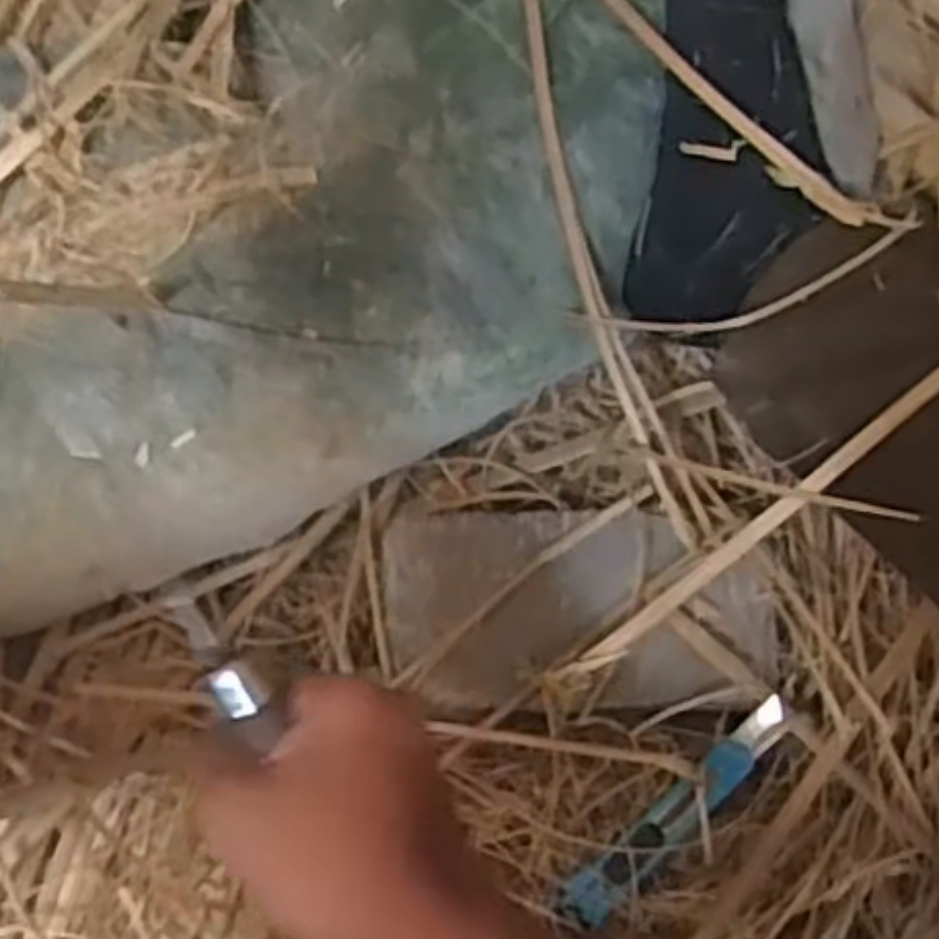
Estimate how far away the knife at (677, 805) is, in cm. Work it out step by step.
Edges: (563, 922), (789, 711)
True span parallel to the image plane ≈ 16.0 cm
Span in pixels = √((789 − 563)² + (922 − 711)²) = 309 px
Focal length ≈ 1270 px
Depth = focal length × true span ÷ span in pixels = 1270 × 16.0 ÷ 309 = 65.8 cm
